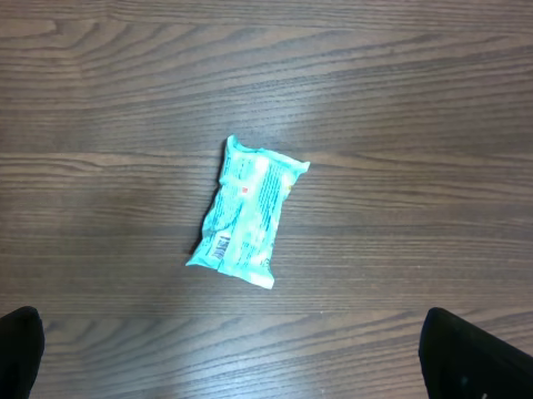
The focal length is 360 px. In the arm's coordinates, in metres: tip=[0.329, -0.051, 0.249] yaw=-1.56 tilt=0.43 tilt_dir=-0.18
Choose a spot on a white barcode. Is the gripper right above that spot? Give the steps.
White barcode: at (222, 243)
Where the gripper would land: (201, 228)
Error right in the picture ≈ 0.019 m
Error up in the picture ≈ -0.013 m
Picture right, in the arm's axes = (cos(yaw), sin(yaw)) = (cos(-1.56), sin(-1.56)) = (0.011, -1.000)
Picture up, in the arm's axes = (-sin(yaw), cos(yaw)) = (1.000, 0.011)
Move = error right × picture right + error up × picture up = 0.019 × (0.011, -1.000) + (-0.013) × (1.000, 0.011) = (-0.013, -0.019) m
Goal = tip + move = (0.329, -0.051) + (-0.013, -0.019) = (0.316, -0.070) m
Length of the move = √((-0.013)² + (-0.019)²) = 0.023 m
Lined up (within 0.02 m)? 0.023 ≥ 0.02, so no
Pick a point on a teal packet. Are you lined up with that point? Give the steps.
Teal packet: at (260, 175)
Where the gripper would land: (201, 228)
Error right in the picture ≈ 0.052 m
Error up in the picture ≈ 0.049 m
Picture right, in the arm's axes = (cos(yaw), sin(yaw)) = (cos(-1.56), sin(-1.56)) = (0.011, -1.000)
Picture up, in the arm's axes = (-sin(yaw), cos(yaw)) = (1.000, 0.011)
Move = error right × picture right + error up × picture up = 0.052 × (0.011, -1.000) + 0.049 × (1.000, 0.011) = (0.050, -0.051) m
Goal = tip + move = (0.329, -0.051) + (0.050, -0.051) = (0.379, -0.102) m
Length of the move = √(0.050² + (-0.051)²) = 0.071 m
Lined up (within 0.02 m)? 0.071 ≥ 0.02, so no
